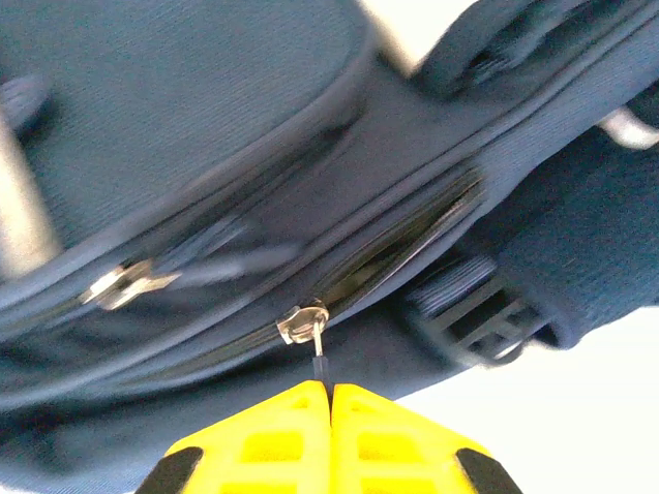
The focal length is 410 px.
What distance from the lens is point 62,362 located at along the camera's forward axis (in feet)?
0.338

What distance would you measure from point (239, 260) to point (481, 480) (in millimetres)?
74

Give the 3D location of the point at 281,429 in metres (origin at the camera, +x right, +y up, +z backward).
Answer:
(-0.008, -0.032, -0.071)

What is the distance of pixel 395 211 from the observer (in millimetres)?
109

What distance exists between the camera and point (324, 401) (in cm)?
8.0

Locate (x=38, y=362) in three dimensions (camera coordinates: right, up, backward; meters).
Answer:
(-0.074, -0.029, -0.102)

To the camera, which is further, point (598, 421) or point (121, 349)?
point (598, 421)

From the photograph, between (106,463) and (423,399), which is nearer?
(106,463)

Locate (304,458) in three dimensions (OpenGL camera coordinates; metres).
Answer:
(-0.004, -0.032, -0.061)

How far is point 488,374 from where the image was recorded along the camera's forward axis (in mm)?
179

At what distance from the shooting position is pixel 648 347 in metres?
0.168

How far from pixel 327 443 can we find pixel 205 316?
5.6cm

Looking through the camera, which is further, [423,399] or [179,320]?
[423,399]

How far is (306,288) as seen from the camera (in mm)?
111

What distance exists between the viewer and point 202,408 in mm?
124

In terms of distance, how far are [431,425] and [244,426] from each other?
3.3cm

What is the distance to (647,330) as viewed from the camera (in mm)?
170

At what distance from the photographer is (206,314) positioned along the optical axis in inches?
4.25

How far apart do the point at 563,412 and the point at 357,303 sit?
0.120 meters

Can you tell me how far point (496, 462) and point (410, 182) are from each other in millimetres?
68
